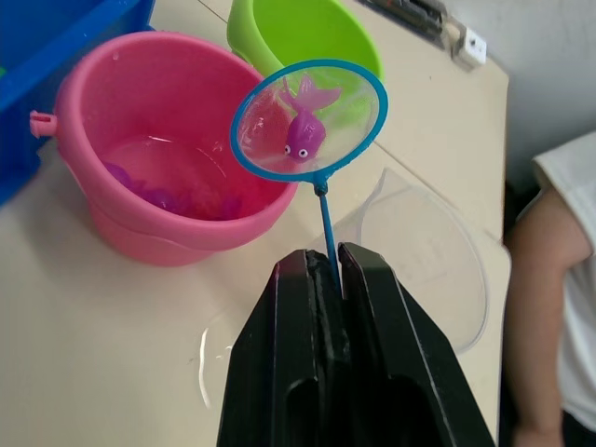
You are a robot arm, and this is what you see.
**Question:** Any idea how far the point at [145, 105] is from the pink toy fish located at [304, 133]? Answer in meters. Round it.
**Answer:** Approx. 0.10 m

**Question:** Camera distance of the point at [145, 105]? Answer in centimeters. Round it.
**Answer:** Approx. 21 cm

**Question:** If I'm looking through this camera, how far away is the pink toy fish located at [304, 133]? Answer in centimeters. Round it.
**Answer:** Approx. 17 cm

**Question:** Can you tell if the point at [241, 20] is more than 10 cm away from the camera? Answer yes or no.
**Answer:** Yes

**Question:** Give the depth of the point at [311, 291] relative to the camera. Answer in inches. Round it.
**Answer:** Approx. 3 in

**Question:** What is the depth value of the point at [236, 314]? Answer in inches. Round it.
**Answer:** Approx. 9 in

